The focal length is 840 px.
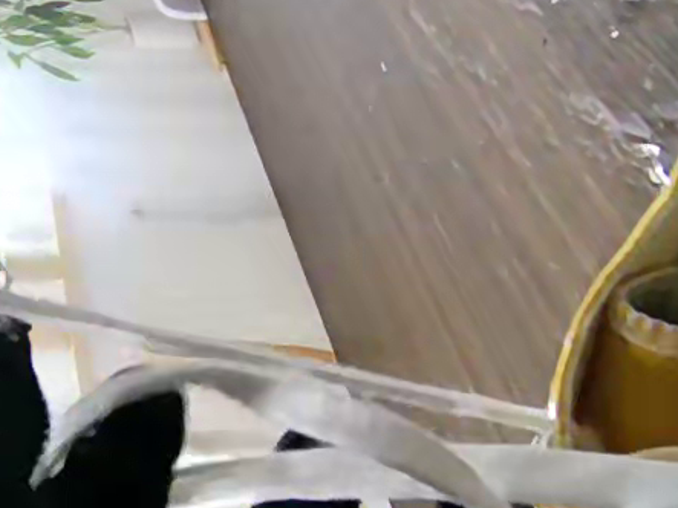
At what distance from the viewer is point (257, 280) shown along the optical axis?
1.865 ft

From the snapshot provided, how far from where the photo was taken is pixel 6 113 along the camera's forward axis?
61.4 cm

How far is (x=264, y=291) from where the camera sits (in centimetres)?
56.4

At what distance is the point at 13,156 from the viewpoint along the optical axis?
1.912 ft

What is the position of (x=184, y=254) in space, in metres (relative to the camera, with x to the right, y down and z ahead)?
(-0.107, 0.001, 0.563)

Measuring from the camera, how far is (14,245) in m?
0.527

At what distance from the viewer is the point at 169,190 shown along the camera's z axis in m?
0.601

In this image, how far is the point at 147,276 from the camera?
1.776 ft

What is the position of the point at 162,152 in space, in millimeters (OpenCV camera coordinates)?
(-137, -78, 629)

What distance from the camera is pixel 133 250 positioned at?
554mm

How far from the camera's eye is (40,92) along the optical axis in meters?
0.642
